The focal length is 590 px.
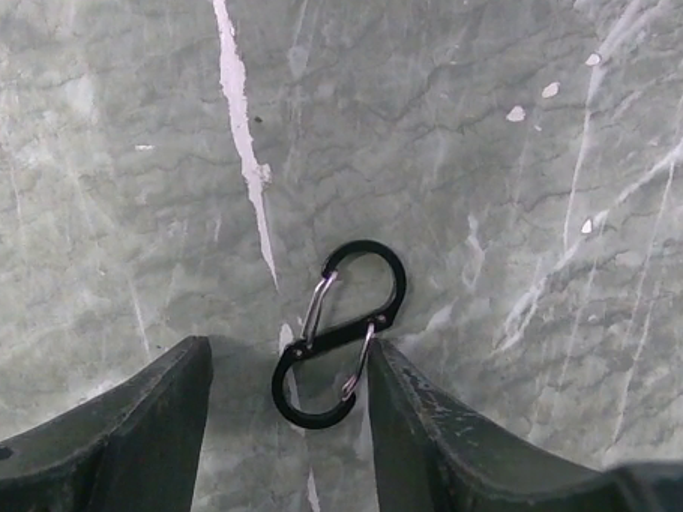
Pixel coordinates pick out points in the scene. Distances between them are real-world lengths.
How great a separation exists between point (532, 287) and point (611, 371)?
3.3 centimetres

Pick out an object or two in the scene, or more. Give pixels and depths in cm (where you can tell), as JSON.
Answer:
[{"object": "black keyring", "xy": [343, 334]}, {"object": "table", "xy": [60, 143], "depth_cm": 14.3}]

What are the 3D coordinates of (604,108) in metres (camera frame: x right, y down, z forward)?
(0.068, -0.038, 0.157)

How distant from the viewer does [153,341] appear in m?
0.149

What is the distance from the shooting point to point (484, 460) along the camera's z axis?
0.262ft

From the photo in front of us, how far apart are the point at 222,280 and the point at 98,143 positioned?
1.80 inches

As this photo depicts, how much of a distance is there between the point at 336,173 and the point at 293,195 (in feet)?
0.041

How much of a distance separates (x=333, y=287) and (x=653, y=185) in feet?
0.293

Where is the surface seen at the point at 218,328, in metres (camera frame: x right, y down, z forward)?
(-0.032, 0.019, 0.151)

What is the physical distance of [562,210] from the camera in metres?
0.158

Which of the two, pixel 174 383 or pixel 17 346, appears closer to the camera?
pixel 174 383

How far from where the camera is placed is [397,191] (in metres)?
0.153

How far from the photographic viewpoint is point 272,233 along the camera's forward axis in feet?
0.494

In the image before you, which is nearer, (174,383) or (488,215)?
(174,383)

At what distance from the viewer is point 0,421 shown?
0.481 feet

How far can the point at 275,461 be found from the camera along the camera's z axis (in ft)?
0.510

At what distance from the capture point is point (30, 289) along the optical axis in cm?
14.5
